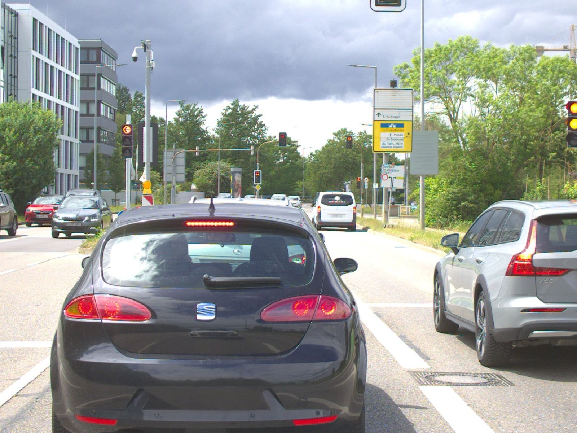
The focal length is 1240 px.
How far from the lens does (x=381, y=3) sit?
856 inches

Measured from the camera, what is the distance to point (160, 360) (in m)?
6.27

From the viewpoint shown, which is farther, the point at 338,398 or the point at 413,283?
the point at 413,283

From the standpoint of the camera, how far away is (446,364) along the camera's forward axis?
11.2 meters

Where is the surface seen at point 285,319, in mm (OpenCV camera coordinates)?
(-17, 531, 6410)

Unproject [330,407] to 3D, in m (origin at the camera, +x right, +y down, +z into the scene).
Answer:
(0.21, 0.97, 6.35)

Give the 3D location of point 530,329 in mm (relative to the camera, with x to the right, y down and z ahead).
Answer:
(1977, 914, 10124)

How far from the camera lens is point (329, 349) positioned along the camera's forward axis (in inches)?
251

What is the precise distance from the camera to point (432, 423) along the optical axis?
8409mm

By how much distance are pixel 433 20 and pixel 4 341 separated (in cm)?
3583

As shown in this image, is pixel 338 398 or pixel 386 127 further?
pixel 386 127

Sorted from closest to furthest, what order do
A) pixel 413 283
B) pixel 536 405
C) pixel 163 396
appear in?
pixel 163 396 < pixel 536 405 < pixel 413 283

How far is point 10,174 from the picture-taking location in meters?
53.6

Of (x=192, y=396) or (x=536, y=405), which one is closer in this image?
(x=192, y=396)

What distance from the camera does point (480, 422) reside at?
8.40 m

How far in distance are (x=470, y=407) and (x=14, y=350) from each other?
4.95 metres

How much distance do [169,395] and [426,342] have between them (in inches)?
279

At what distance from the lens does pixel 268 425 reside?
620 centimetres

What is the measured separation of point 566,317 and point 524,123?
70613 mm

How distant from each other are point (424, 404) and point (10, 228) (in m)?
33.8

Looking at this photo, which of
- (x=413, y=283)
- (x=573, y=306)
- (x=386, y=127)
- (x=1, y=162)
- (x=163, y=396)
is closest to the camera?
(x=163, y=396)

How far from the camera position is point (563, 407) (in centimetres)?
904

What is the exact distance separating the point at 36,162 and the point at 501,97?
107 feet
